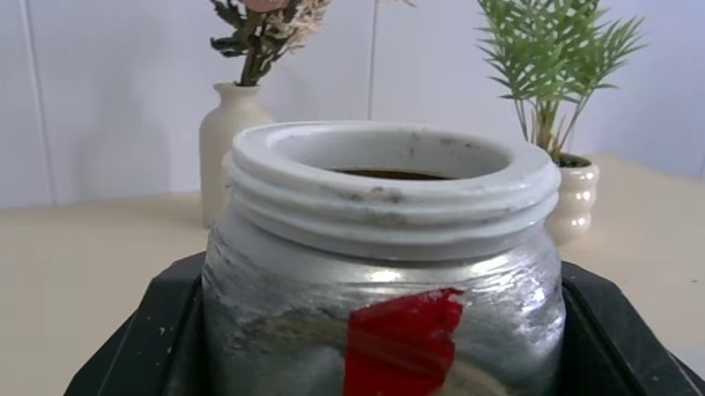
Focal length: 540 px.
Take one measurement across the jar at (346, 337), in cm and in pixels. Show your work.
Real size ≈ 4.6 cm
Edge pixels: (207, 337), (561, 337)
Apparent size = 561 − 207 = 354 px
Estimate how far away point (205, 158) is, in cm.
50.3
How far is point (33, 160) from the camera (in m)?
0.547
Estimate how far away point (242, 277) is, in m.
0.066
